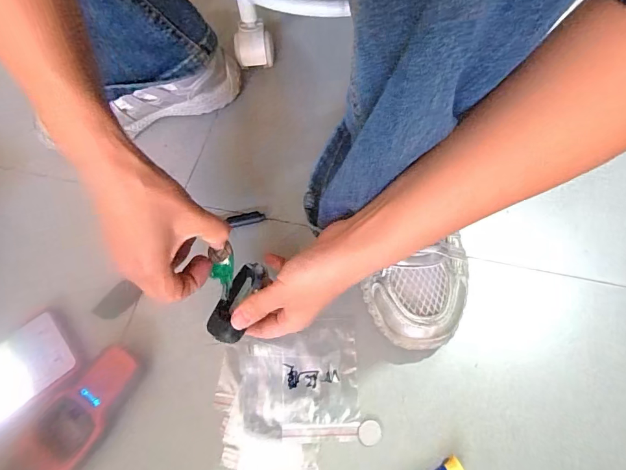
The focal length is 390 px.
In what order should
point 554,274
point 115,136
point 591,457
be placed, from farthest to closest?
point 554,274 → point 591,457 → point 115,136

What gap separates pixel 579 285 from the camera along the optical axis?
38.7 centimetres

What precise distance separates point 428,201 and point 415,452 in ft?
0.732

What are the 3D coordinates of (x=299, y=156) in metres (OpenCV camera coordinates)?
(-0.016, -0.092, 0.461)

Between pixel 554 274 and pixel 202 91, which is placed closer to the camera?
pixel 554 274

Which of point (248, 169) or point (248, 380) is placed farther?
point (248, 169)

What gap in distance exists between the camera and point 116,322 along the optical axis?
1.283 ft

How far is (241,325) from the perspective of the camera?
0.300m

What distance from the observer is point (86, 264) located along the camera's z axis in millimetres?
426

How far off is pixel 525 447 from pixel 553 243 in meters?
0.200

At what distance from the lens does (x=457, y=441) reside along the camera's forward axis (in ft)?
1.090

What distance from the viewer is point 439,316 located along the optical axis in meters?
0.334

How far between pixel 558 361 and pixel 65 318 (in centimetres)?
47.5

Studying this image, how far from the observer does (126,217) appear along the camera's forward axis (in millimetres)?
258

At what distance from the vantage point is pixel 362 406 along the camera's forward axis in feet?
1.139

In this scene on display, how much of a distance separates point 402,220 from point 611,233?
29.0 centimetres

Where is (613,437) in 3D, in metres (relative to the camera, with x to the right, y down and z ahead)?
(0.255, 0.172, 0.332)

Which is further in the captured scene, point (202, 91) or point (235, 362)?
point (202, 91)

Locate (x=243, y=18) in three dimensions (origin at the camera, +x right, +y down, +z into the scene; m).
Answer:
(-0.085, -0.266, 0.481)

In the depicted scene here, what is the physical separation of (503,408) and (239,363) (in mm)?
239

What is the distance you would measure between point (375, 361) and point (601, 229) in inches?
10.72

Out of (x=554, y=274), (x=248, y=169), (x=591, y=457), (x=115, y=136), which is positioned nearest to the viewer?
(x=115, y=136)

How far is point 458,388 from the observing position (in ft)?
1.149
